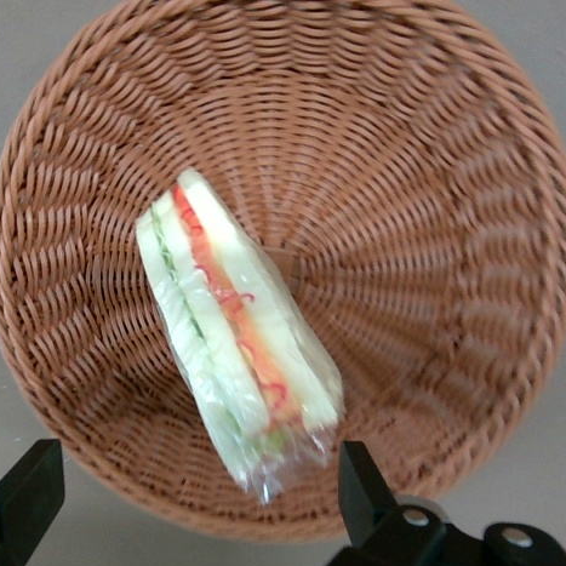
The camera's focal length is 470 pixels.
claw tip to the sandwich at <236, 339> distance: 5.1cm
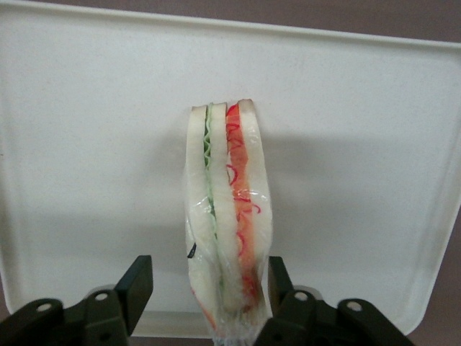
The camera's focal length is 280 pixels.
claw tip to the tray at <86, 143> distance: 13.5cm
